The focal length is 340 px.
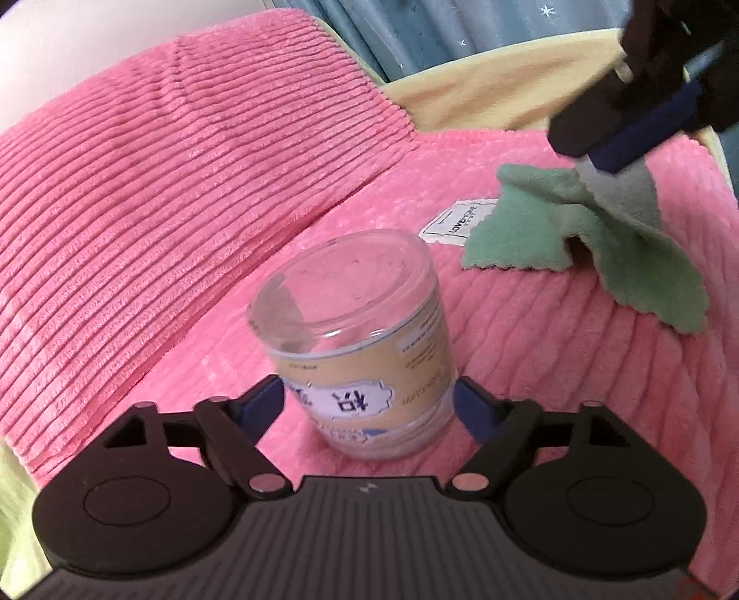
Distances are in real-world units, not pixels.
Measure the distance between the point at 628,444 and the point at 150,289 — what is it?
44.0 cm

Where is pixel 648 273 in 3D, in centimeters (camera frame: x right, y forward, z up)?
(17.2, 16.3, 1.9)

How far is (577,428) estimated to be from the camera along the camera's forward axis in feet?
0.244

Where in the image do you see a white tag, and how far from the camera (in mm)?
(457, 222), 317 mm

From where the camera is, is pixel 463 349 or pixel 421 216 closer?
pixel 463 349

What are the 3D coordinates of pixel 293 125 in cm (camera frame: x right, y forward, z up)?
(-12.5, 48.6, 28.3)

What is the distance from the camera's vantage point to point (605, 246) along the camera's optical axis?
6.77 inches

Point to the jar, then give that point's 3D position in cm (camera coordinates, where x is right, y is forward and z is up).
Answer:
[365,351], at (-0.2, 10.6, -1.4)

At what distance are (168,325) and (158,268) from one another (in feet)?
0.234

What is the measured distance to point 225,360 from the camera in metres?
0.298

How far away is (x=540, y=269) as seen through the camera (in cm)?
21.8

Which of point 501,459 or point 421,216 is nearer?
point 501,459

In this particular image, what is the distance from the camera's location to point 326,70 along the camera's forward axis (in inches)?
21.29

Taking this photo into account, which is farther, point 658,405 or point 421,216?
point 421,216

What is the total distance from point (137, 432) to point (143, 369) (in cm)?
35.2

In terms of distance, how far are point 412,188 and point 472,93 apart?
263mm

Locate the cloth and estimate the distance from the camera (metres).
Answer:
(582,231), 0.173 metres

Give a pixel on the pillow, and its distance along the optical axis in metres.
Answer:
[185,185], 0.379 metres

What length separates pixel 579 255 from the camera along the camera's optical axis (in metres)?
0.210

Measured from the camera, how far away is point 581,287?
19.0 centimetres

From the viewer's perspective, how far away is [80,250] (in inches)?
11.44
